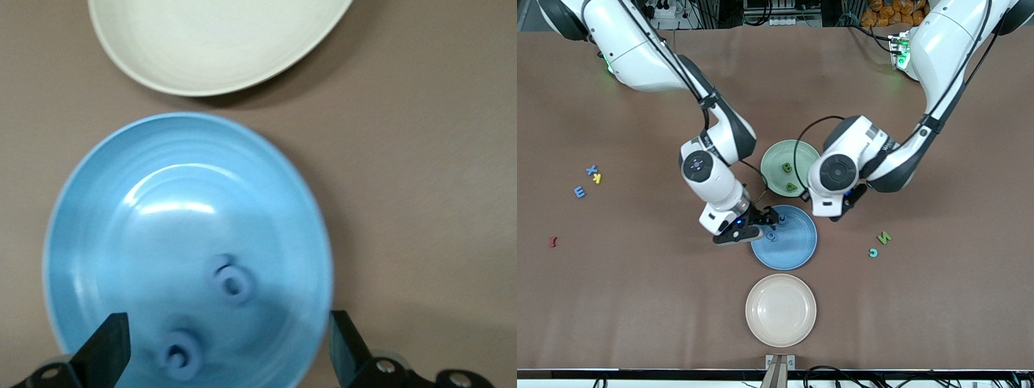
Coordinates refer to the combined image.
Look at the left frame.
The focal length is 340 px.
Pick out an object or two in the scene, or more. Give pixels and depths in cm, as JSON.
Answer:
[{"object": "blue plate", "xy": [101, 209], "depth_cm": 23.7}]

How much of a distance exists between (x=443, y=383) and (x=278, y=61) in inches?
7.46

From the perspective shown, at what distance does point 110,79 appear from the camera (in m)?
0.269

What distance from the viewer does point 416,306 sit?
194 millimetres

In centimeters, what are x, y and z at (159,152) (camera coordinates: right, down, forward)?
(-6.6, -2.8, 22.5)

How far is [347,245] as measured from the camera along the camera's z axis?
205 mm

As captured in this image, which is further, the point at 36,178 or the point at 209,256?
the point at 36,178

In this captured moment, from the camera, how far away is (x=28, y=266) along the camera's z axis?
0.910 ft

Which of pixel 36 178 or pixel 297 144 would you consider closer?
pixel 297 144

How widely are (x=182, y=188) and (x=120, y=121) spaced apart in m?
0.081

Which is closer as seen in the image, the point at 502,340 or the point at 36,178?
the point at 502,340

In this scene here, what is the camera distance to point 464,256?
0.620 feet

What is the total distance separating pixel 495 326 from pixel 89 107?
31.4cm

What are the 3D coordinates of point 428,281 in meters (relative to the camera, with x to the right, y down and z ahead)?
(0.096, 0.049, 0.193)

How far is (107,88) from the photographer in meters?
0.269

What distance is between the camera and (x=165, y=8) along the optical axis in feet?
0.821

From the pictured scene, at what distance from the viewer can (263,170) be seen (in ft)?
0.692

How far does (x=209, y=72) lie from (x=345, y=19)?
0.311 ft
